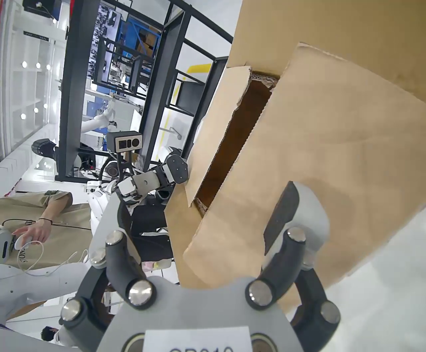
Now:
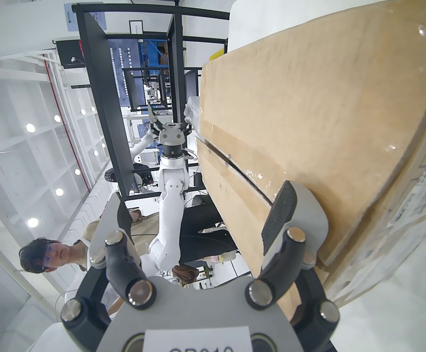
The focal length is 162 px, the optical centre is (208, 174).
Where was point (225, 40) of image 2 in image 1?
[216, 58]
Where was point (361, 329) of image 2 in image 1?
hidden
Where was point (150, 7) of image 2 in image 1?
out of view
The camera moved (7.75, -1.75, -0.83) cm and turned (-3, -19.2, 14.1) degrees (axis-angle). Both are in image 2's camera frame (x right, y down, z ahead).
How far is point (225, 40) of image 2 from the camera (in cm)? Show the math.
Same point in image 1: (216, 58)
Lens distortion: too large to triangulate
Estimated depth ≈ 110.1 cm
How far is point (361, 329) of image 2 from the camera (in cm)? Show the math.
Same point in image 1: hidden, so can't triangulate
Estimated depth ≈ 20.9 cm
